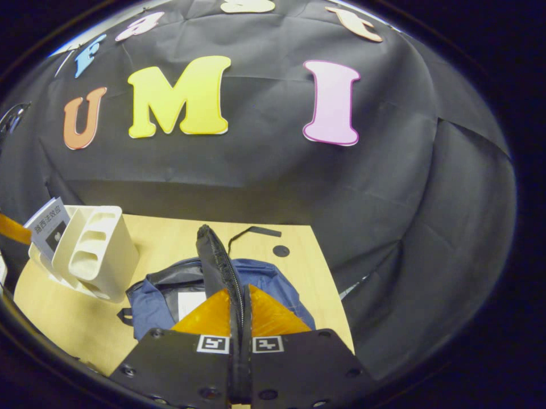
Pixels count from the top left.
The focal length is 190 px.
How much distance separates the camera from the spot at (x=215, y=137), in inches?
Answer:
The spot at (x=215, y=137) has a depth from the camera of 20.1 inches.
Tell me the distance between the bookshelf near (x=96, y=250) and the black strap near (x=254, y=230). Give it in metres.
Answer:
In the real scene, the bookshelf near (x=96, y=250) and the black strap near (x=254, y=230) are separated by 0.522 metres, point to point.
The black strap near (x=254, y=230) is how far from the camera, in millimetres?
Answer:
Measured from the camera, the black strap near (x=254, y=230) is 673 millimetres away.
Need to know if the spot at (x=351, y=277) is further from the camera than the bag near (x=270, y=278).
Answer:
Yes
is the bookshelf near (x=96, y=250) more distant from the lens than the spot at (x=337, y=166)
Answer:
No
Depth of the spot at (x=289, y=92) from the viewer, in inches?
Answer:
The distance between the lens and the spot at (x=289, y=92) is 17.4 inches.
